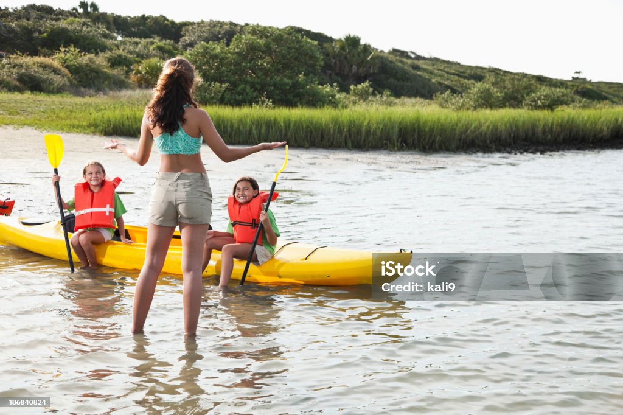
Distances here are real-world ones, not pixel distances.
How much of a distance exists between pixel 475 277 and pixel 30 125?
35.6ft

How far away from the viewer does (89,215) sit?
19.1ft

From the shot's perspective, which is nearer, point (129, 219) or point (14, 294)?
point (14, 294)

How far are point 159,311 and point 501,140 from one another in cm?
1381

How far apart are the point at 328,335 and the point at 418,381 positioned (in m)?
0.84

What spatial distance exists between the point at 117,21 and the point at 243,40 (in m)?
26.2

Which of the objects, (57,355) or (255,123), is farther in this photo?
(255,123)

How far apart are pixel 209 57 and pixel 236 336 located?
1721 centimetres

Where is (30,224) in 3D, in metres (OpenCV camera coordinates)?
(-2.72, 0.16, 6.61)

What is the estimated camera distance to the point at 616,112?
20828mm

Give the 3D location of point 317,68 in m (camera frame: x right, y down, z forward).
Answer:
(0.19, -4.46, 21.95)

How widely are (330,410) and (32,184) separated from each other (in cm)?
748

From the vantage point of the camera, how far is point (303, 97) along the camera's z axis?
21062 millimetres

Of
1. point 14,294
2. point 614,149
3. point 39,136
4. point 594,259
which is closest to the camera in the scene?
point 14,294

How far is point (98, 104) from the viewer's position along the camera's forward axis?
18.4 meters

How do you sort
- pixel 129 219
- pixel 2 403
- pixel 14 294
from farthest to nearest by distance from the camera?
pixel 129 219, pixel 14 294, pixel 2 403

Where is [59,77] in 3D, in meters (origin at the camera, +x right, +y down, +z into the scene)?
(-8.23, -4.25, 22.41)

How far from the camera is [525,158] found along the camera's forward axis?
15734mm

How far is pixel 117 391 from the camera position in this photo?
3186 millimetres

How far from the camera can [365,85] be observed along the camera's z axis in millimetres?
28938

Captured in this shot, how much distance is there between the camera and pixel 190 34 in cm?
4122

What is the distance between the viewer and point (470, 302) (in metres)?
4.93

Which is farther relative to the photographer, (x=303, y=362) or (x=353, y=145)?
(x=353, y=145)
